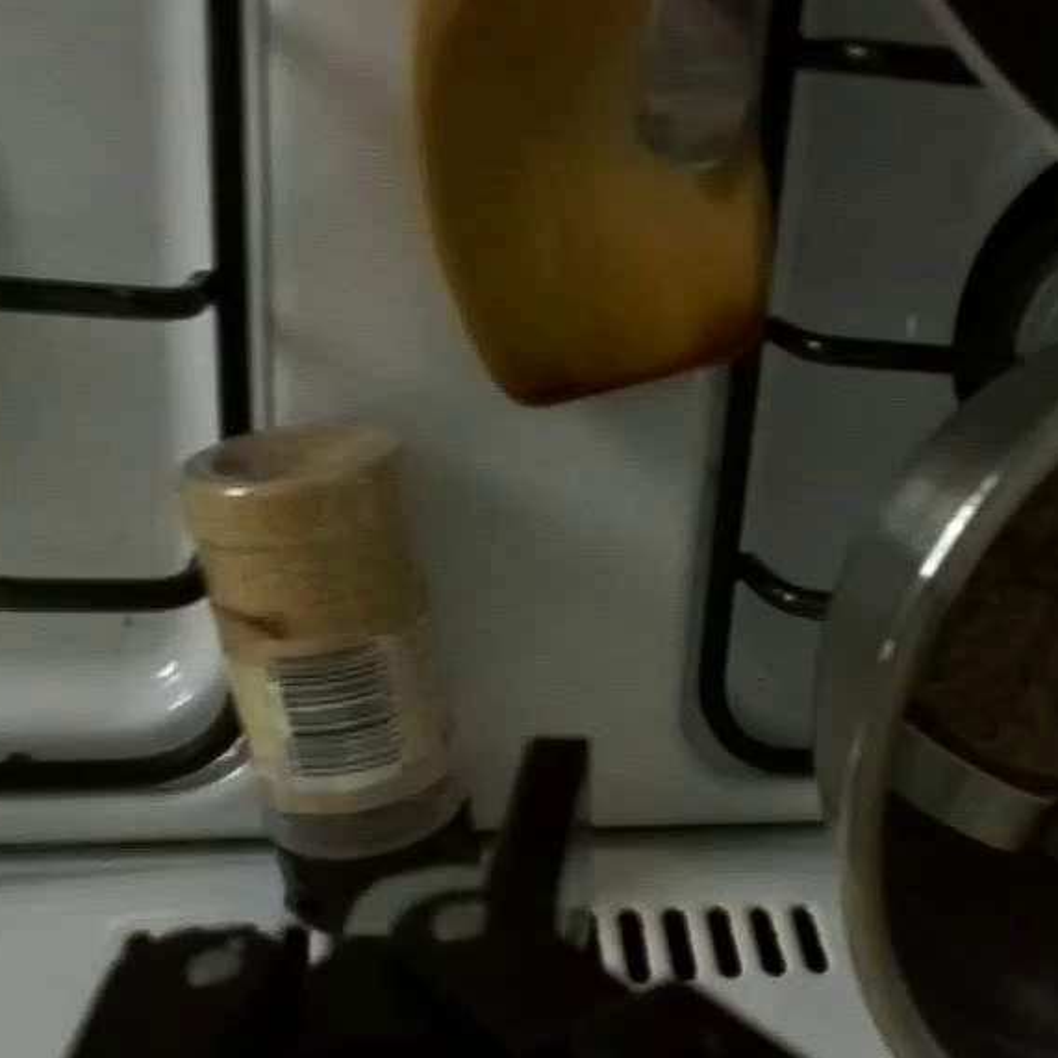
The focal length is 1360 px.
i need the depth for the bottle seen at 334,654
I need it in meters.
0.266
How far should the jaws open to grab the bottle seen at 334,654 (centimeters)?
4.1
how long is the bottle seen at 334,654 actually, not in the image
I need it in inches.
3.6
